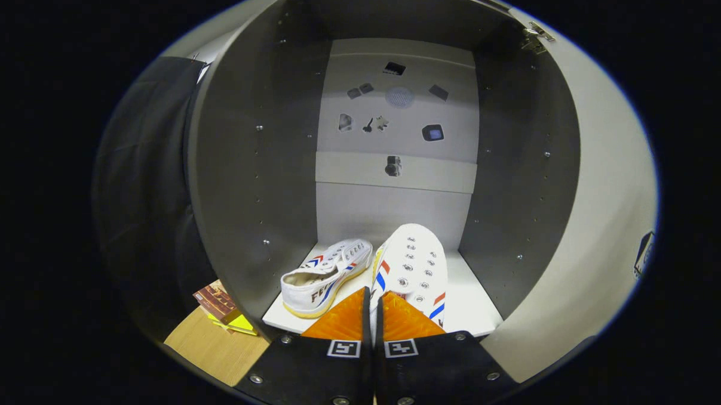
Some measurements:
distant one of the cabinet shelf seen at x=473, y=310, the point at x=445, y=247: The point at x=445, y=247
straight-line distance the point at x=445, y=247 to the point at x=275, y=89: 47.3 centimetres
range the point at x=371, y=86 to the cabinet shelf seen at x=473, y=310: 49.6 centimetres
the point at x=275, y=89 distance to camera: 19.8 centimetres
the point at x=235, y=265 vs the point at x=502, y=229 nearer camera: The point at x=235, y=265
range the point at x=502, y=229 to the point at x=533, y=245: 8.2 centimetres
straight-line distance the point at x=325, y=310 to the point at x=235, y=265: 12.6 centimetres
